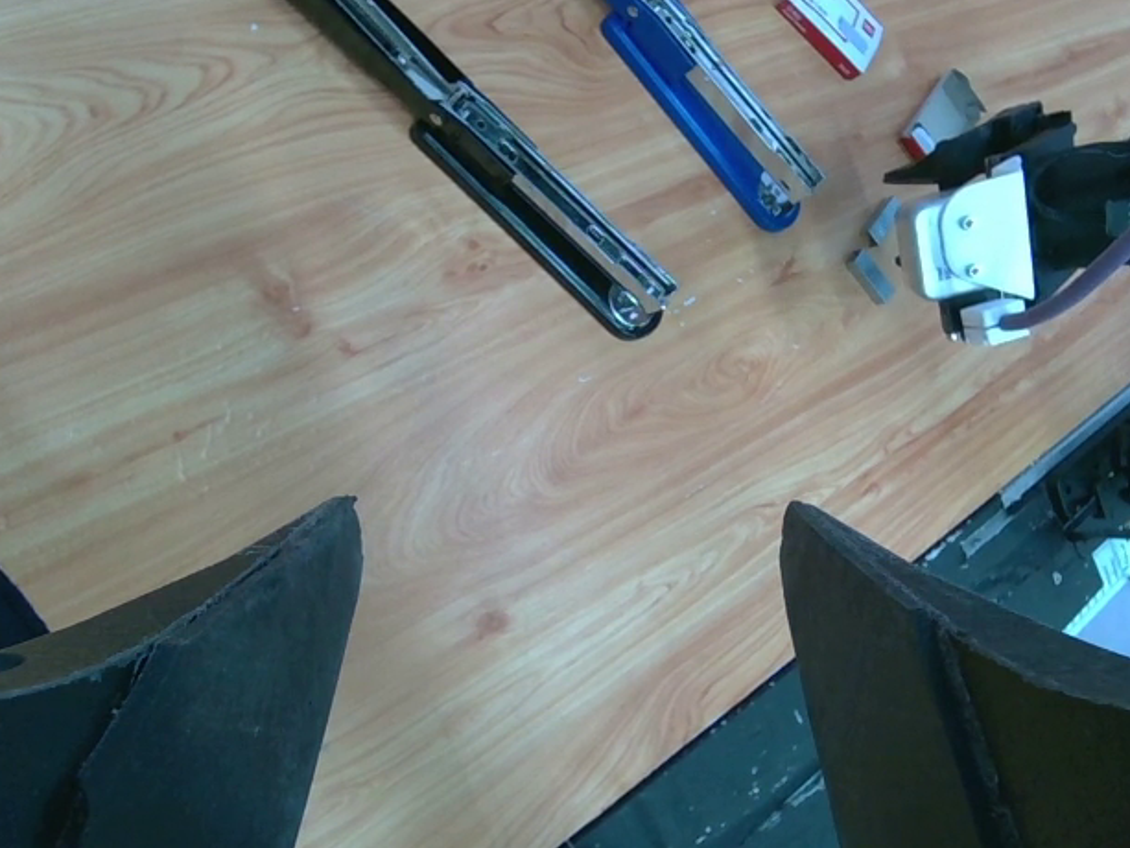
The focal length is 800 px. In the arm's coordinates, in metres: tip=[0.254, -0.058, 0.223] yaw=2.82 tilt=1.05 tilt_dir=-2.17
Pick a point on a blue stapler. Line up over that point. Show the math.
Blue stapler: pixel (754, 157)
Going straight down, the gripper lands at: (350, 503)
Offset right in the image: about 0.205 m
Offset up in the image: about 0.192 m
Image right, in the arm's axes = (cos(yaw), sin(yaw)) = (cos(2.82), sin(2.82)) = (-0.949, 0.316)
Image up, in the arm's axes = (-sin(yaw), cos(yaw)) = (-0.316, -0.949)
Move = offset right * image right + offset up * image up = 0.205 * (-0.949, 0.316) + 0.192 * (-0.316, -0.949) = (-0.255, -0.117) m
Goal = tip + move = (0.254, -0.058) + (-0.255, -0.117) = (-0.001, -0.175) m
Distance to move = sqrt((-0.255)^2 + (-0.117)^2) = 0.281 m
Lined up before the move (within 0.02 m)? 0.281 >= 0.02, so no
